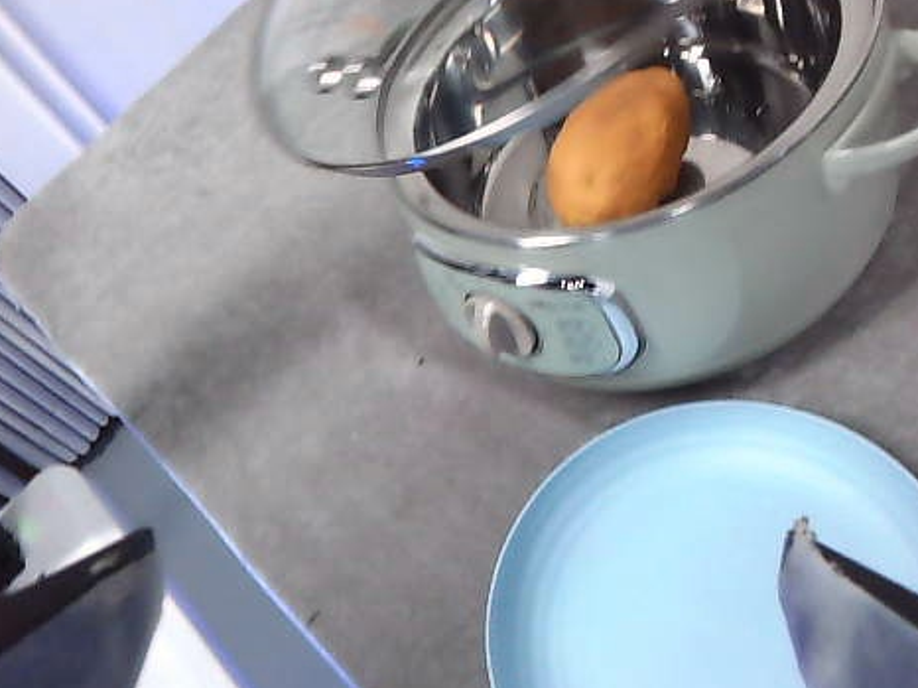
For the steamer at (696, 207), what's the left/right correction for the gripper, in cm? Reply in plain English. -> The left/right displacement of the steamer at (696, 207) relative to the tool tip is 8.7 cm right.
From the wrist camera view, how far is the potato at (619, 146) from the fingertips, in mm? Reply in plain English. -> The potato at (619, 146) lies roughly 328 mm from the fingertips.
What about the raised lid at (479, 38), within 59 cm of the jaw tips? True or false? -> True.
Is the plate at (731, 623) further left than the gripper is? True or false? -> False.
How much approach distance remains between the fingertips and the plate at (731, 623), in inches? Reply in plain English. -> Along where the gripper points, the separation between its tips and the plate at (731, 623) is 8.1 in.
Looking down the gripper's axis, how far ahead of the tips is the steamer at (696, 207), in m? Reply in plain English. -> The remaining forward travel before the fingers are even with the steamer at (696, 207) is 0.231 m.
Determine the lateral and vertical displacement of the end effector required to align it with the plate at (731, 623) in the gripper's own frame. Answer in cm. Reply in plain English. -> The alignment correction needed for the plate at (731, 623) in gripper coordinates is 11.1 cm right and 16.4 cm down.
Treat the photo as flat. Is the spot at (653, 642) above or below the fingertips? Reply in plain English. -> The spot at (653, 642) appears below the fingertips in the photo.
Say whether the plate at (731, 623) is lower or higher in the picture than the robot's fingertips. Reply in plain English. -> In the picture, the plate at (731, 623) appears lower than the robot's fingertips.
